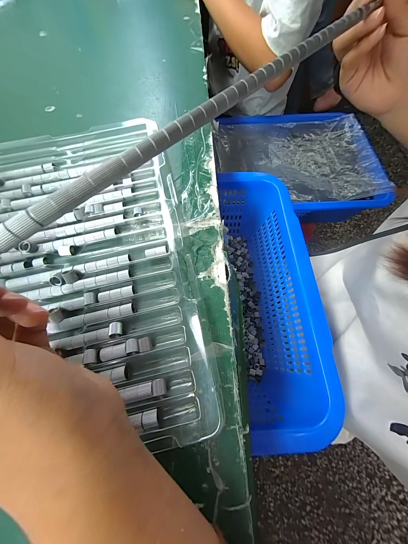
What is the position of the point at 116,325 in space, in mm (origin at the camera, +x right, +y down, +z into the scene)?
(-64, 39, 143)

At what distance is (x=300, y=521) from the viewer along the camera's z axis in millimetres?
661

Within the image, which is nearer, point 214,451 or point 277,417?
point 214,451

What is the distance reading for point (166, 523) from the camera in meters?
0.084

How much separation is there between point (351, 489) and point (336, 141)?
1.156 meters

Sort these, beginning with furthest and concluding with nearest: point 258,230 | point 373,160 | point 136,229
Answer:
point 373,160
point 258,230
point 136,229

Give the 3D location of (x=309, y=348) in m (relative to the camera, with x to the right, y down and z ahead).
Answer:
(0.121, 0.087, 0.223)

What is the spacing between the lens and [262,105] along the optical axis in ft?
1.965

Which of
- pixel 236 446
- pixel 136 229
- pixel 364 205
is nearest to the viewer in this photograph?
pixel 236 446

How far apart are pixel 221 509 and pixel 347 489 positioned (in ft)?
3.266

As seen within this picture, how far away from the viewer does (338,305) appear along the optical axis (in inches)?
12.37

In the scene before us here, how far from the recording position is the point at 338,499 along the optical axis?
2.246ft

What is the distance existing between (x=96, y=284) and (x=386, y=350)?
29.7 centimetres

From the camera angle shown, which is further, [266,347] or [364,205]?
[364,205]

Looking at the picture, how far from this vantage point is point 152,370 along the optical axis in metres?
0.137

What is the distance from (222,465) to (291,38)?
600 mm

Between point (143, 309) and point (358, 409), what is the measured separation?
0.805 ft

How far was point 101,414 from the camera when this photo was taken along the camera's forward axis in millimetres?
82

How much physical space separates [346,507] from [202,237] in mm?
1093

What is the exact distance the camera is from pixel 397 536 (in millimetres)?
646

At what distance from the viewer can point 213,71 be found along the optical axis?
624mm

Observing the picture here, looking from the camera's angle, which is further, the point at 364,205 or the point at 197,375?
the point at 364,205

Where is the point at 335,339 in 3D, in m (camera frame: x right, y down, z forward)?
(0.194, 0.099, 0.288)
